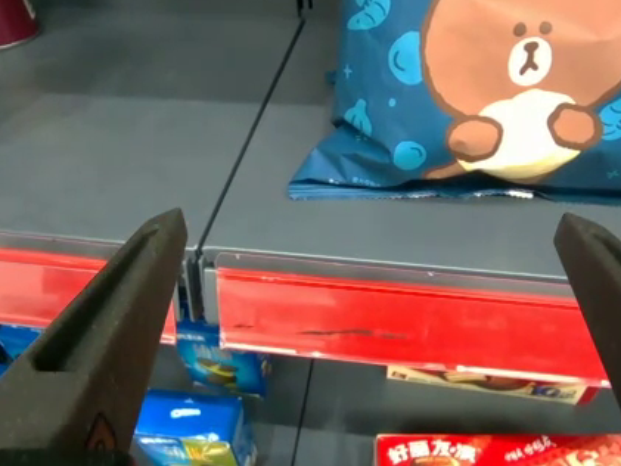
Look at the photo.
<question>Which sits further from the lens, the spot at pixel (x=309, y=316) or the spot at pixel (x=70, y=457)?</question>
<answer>The spot at pixel (x=309, y=316).</answer>
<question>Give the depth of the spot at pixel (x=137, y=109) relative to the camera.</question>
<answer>31.9 cm.</answer>
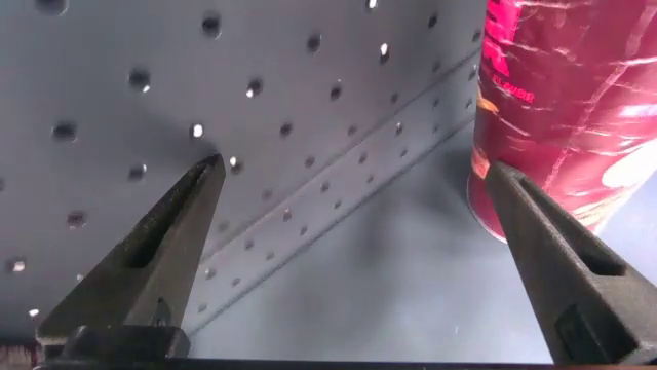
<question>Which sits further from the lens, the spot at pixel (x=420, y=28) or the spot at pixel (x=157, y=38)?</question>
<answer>The spot at pixel (x=420, y=28).</answer>
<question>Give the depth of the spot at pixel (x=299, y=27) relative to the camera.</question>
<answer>10.7 cm.</answer>
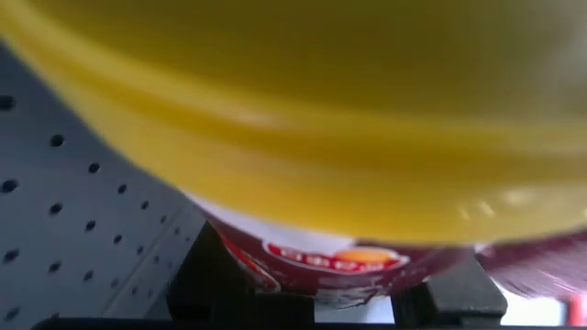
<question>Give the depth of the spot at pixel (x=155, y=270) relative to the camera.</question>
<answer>22.7 cm.</answer>
